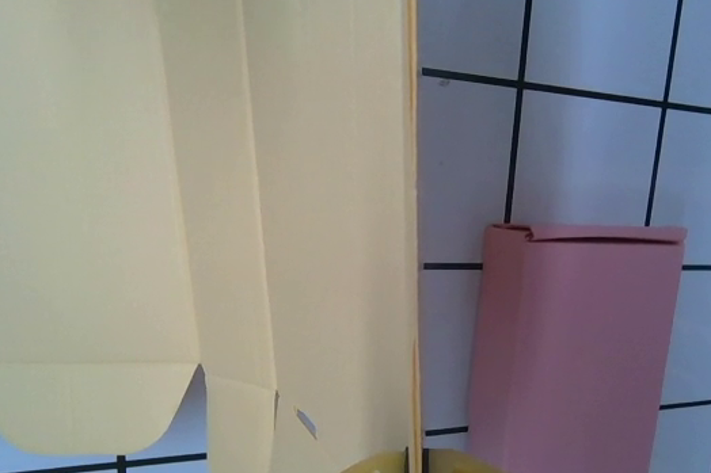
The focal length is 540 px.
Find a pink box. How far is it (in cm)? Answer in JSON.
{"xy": [577, 300], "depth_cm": 27.9}
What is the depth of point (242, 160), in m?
0.184
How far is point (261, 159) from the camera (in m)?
0.171
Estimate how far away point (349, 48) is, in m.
0.112
